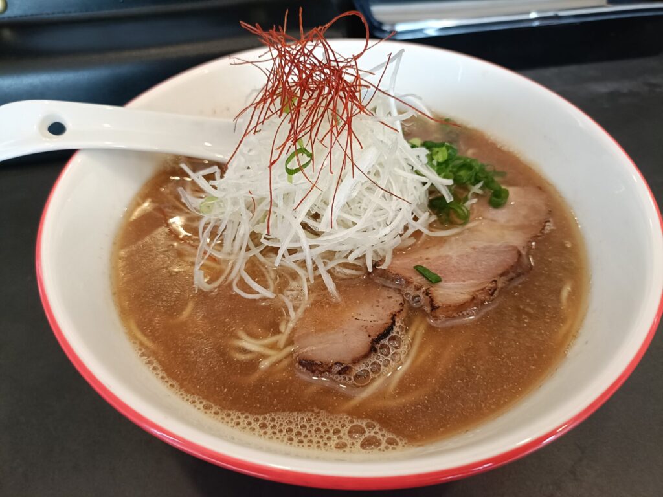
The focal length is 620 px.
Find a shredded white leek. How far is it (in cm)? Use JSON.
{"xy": [318, 215], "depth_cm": 21.7}
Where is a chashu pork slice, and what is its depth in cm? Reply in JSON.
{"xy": [471, 257], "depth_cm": 21.6}
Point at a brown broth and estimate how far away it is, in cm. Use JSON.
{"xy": [441, 357], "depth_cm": 19.6}
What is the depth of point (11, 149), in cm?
21.3
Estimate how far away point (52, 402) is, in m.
0.20
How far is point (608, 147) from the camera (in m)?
0.21
